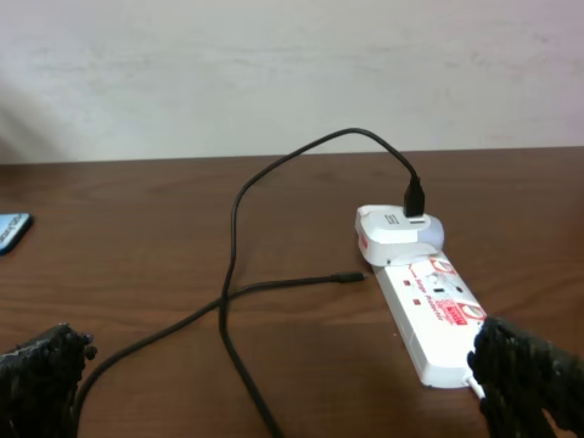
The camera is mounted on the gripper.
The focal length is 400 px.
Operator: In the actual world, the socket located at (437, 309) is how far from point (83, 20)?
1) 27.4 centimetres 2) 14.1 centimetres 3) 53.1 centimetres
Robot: 3
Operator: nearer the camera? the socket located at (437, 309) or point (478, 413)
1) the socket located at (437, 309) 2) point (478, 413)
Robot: 2
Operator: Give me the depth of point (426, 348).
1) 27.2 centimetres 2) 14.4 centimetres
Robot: 1
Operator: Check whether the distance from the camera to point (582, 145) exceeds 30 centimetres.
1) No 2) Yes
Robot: 2
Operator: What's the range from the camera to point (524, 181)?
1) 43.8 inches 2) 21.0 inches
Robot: 2
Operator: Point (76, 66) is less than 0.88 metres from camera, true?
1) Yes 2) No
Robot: 1
